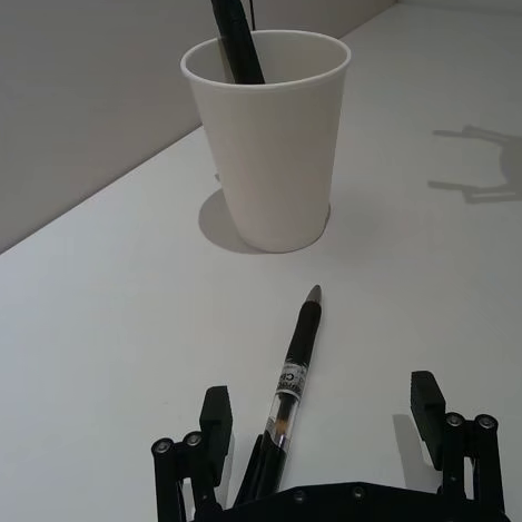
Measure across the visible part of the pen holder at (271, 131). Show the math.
True size ≈ 12.6 cm
Edge pixels: (241, 236), (270, 30)
Size in the image = √((270 - 241)² + (236 - 30)²) = 208 px
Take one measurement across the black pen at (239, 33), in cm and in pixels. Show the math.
True size ≈ 1.6 cm
Edge pixels: (222, 39), (249, 31)
Size in the image = √((249 - 222)² + (39 - 31)²) = 28 px
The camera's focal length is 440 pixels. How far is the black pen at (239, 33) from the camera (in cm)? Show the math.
Distance from the camera = focal length · true size / size in the image = 440 · 1.6 / 28 = 25.1 cm
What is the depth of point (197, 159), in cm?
38.3
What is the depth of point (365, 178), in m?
0.349
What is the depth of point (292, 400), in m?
0.200
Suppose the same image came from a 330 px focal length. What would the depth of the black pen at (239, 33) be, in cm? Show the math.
Distance from the camera = focal length · true size / size in the image = 330 · 1.6 / 28 = 18.9 cm
